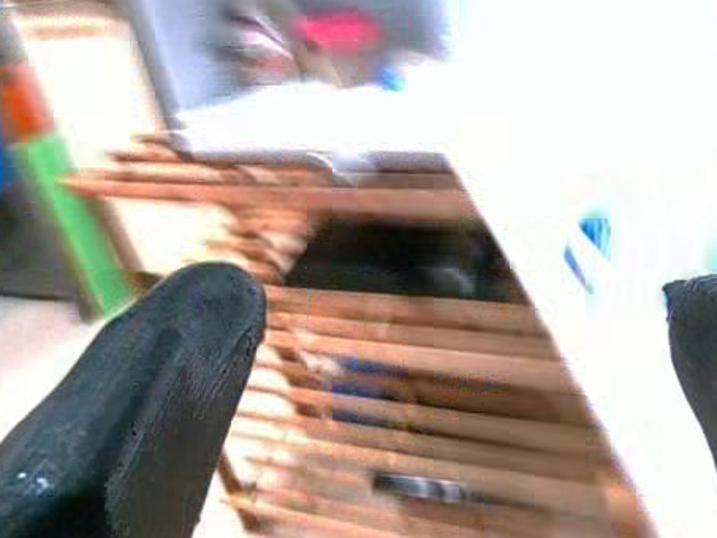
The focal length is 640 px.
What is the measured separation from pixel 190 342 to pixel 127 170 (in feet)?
2.148

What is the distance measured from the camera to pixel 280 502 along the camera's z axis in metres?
1.006

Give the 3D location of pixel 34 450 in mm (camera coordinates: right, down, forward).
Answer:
(-30, 16, 62)

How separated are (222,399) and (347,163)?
1.705 feet

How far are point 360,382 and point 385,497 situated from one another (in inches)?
9.24

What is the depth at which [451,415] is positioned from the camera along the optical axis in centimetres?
81.8

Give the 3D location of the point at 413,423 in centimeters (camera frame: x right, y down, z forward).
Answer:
(7.2, 19.8, 83.5)

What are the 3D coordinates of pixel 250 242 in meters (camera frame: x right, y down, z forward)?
(-0.140, -0.035, 0.857)

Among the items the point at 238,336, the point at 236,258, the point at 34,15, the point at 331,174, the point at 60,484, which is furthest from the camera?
the point at 34,15

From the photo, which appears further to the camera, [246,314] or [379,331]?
[379,331]

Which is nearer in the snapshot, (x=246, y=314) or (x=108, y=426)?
(x=108, y=426)

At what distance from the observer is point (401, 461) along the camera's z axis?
833 millimetres

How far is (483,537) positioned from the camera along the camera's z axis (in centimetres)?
92.3

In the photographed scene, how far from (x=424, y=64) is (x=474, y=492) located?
1.893 feet

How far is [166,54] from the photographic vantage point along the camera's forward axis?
66.1cm

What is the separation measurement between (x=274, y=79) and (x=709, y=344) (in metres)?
0.648

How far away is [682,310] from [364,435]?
800 mm

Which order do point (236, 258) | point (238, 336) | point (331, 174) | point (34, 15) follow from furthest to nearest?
point (34, 15)
point (236, 258)
point (331, 174)
point (238, 336)

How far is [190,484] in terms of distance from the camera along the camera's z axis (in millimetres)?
79

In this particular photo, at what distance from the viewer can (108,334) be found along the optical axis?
7.6cm

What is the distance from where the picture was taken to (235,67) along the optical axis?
0.694 meters

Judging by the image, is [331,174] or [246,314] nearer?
[246,314]

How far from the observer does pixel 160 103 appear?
0.663 metres
